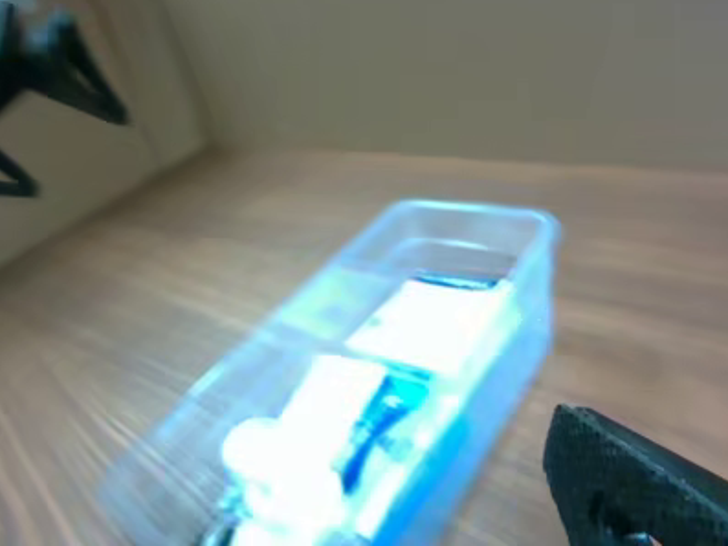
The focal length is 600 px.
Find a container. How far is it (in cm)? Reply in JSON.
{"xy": [285, 469], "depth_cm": 25.4}
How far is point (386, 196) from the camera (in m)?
0.73
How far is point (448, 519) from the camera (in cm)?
33.6
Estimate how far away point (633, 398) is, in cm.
36.9
